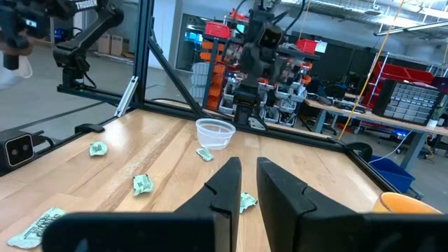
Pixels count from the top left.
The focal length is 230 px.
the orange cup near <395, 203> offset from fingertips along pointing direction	154 millimeters
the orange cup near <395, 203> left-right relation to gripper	right
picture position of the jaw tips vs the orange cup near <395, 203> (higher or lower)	higher
